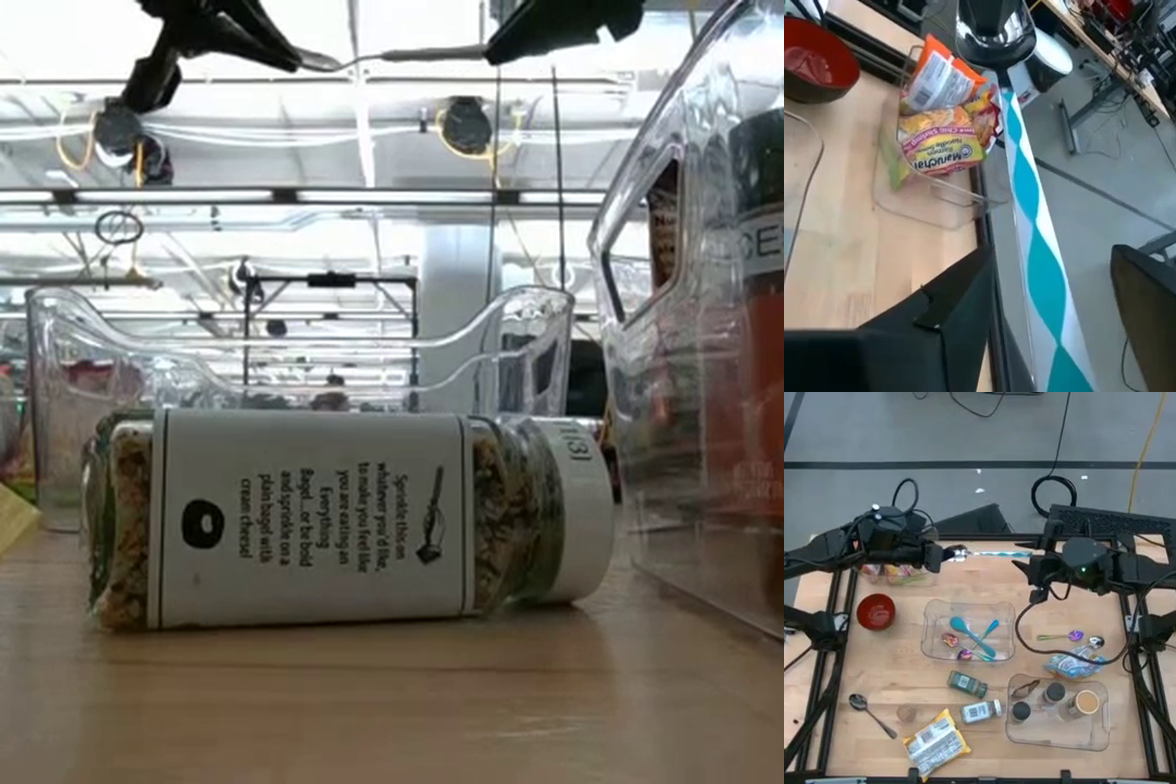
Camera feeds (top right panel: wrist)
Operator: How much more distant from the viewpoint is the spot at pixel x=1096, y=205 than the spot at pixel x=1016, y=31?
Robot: 99.5 inches
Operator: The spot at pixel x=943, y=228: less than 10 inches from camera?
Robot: nope
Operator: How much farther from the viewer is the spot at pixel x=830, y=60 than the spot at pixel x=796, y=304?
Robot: 5.3 inches
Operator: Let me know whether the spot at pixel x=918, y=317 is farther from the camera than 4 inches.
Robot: nope
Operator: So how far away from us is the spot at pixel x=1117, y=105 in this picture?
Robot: 108.9 inches
